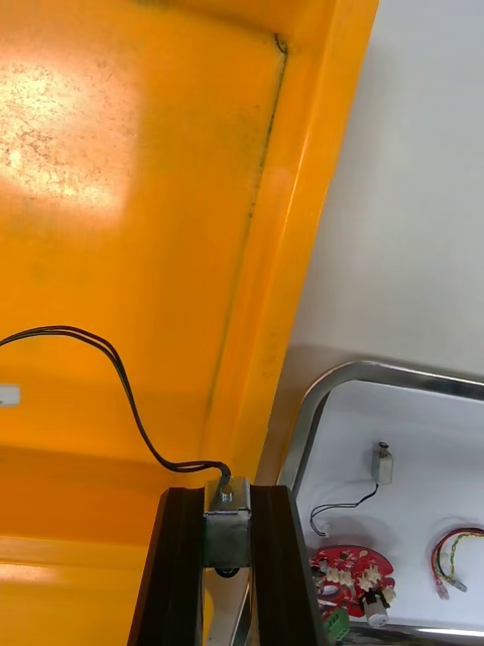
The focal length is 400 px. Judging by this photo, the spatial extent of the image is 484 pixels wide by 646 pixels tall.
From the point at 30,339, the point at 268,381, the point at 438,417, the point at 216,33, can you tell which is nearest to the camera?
the point at 268,381

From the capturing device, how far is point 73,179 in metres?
0.219

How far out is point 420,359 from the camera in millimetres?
270

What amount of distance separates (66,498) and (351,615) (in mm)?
250

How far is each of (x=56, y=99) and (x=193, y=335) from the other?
150 mm

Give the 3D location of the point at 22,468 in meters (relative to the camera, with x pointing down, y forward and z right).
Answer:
(0.096, 0.243, -0.130)

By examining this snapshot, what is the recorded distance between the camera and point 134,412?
25.6cm

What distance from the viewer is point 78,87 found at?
208 mm

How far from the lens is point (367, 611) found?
0.296 metres

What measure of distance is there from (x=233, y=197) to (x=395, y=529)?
0.274 metres

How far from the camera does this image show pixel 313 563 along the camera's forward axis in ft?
0.951

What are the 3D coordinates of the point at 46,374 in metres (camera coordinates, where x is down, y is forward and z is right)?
(0.038, 0.244, -0.115)

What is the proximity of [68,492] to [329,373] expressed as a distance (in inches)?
6.65

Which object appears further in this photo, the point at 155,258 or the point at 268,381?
the point at 155,258

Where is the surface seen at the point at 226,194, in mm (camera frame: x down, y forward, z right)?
(-69, 229, -3)

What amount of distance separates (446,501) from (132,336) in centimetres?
26.6

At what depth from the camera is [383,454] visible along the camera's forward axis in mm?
277

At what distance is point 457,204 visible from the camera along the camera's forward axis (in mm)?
246

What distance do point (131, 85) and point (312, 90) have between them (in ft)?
0.339

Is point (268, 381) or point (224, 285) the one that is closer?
point (268, 381)

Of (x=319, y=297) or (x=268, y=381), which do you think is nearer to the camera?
(x=268, y=381)

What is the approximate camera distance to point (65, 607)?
0.289 metres

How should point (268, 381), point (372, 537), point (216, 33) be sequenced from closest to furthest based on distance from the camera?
point (268, 381) < point (216, 33) < point (372, 537)
